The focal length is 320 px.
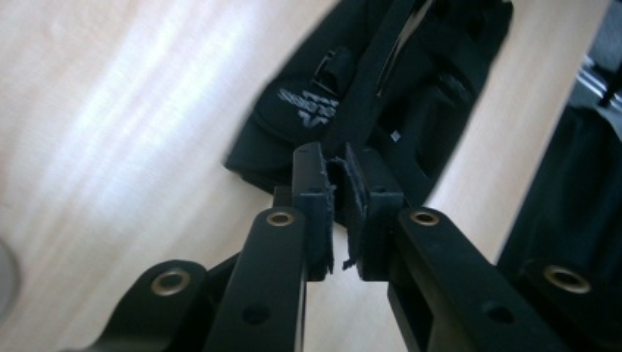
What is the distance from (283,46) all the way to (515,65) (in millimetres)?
159

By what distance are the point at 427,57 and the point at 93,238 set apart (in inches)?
8.08

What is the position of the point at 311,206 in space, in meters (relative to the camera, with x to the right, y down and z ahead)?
(0.000, 0.008, 0.085)

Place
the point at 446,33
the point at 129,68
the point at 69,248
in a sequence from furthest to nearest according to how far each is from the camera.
the point at 446,33 → the point at 129,68 → the point at 69,248

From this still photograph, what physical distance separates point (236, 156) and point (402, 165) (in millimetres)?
87

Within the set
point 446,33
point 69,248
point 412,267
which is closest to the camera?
point 412,267

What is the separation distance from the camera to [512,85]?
21.3cm

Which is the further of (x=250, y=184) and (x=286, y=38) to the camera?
(x=286, y=38)

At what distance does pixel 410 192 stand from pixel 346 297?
0.064 m

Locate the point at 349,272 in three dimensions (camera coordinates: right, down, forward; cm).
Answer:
(2.1, 5.2, 17.1)

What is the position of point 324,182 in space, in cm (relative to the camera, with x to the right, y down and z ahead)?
(0.4, 0.2, 9.0)

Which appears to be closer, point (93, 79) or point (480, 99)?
point (93, 79)

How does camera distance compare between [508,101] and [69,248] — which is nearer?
[69,248]

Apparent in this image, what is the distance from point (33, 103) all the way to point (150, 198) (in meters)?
0.079

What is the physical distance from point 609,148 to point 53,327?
39.0 cm

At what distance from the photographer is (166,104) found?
174 mm

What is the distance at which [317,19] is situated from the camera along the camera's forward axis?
200 millimetres

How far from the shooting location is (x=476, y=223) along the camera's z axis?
18.8 centimetres

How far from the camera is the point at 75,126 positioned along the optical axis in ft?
0.540

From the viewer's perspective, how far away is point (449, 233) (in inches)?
2.79

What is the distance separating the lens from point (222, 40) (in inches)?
7.37

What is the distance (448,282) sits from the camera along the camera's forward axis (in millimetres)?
56

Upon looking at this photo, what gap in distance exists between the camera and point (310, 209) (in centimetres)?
8.5
